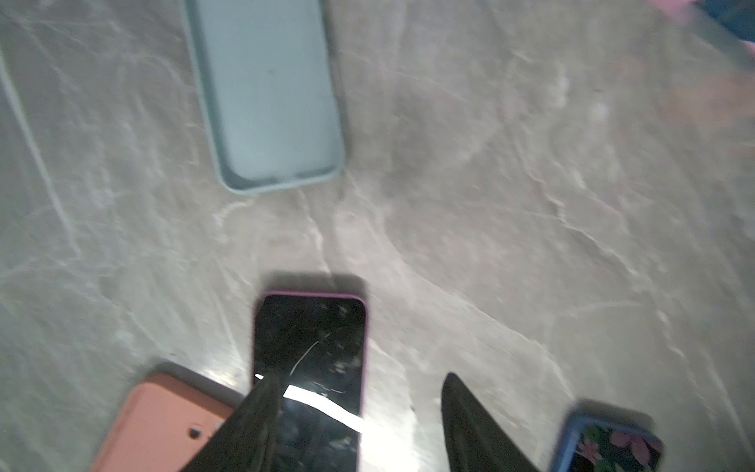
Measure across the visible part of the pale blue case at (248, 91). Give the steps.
Actual size ≈ 8.0 cm
Edges: (199, 100), (333, 77)
Size in the image = sqrt((333 - 199)^2 + (100 - 77)^2) = 136 px
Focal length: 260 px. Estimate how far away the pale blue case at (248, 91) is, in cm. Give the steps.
Depth = focal length * actual size / size in the image = 260 * 8.0 / 136 = 15.3 cm
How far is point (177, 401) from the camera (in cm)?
15.8
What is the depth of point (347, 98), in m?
0.162
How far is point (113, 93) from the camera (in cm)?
15.1
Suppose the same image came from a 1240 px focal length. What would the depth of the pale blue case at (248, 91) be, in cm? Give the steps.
Depth = focal length * actual size / size in the image = 1240 * 8.0 / 136 = 72.9 cm
